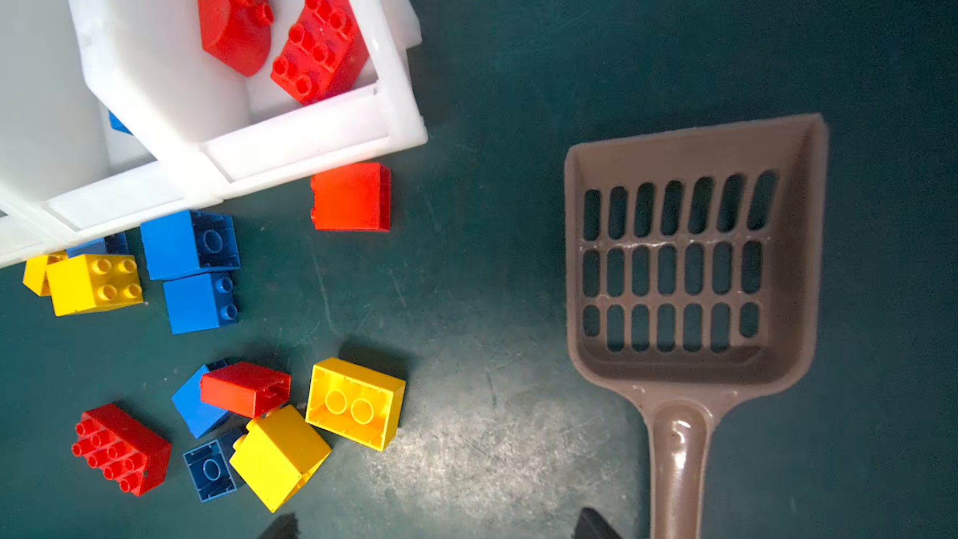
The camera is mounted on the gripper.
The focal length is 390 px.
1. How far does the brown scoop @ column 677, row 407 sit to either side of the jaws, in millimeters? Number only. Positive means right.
+106
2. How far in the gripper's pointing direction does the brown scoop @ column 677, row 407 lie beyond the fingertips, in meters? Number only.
0.064
